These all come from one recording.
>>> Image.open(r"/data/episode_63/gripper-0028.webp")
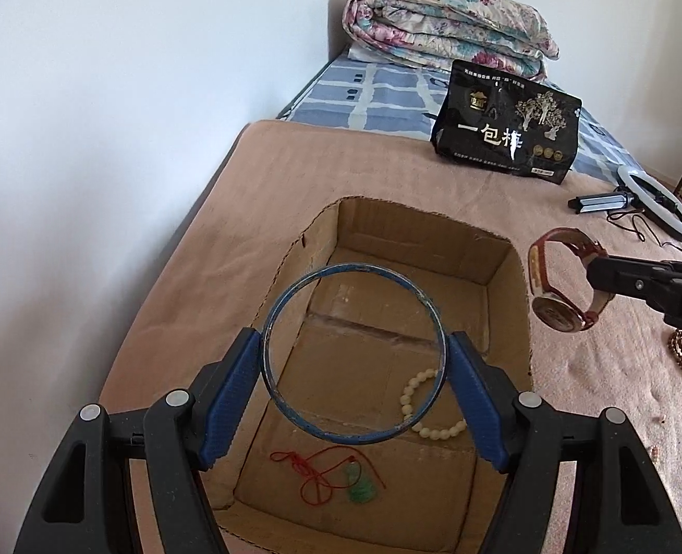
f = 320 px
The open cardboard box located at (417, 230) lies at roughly 274 millimetres from the camera.
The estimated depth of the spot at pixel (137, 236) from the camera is 267 millimetres.
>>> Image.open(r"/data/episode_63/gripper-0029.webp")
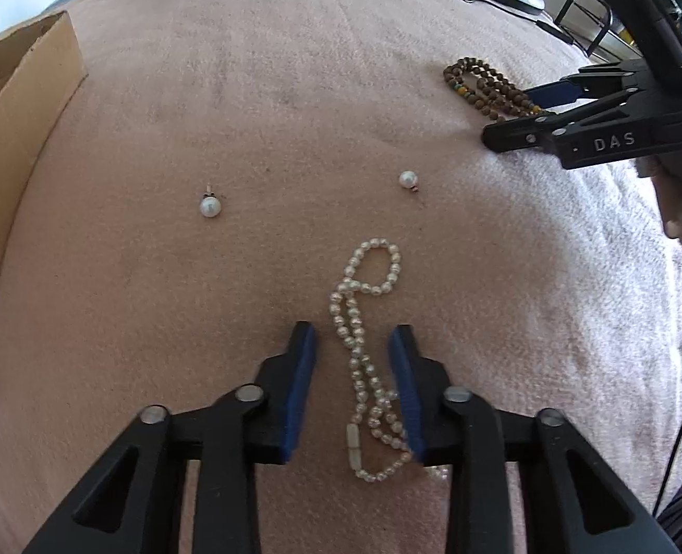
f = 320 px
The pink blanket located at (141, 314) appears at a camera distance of 113 millimetres.
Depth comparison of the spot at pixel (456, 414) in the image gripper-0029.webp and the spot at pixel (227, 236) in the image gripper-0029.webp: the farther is the spot at pixel (227, 236) in the image gripper-0029.webp.
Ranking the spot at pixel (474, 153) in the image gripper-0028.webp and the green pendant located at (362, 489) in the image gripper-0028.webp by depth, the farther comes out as the spot at pixel (474, 153) in the image gripper-0028.webp.
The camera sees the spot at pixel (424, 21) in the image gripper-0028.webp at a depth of 742 millimetres.
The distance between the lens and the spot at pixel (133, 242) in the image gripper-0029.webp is 122 millimetres.
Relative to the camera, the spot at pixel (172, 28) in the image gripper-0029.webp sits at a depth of 180 millimetres.
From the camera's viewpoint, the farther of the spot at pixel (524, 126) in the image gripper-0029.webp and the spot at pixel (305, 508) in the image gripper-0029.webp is the spot at pixel (524, 126) in the image gripper-0029.webp.
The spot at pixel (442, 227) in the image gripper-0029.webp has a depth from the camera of 144 millimetres.
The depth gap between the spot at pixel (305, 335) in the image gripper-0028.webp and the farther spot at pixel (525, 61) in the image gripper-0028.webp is 523 millimetres.
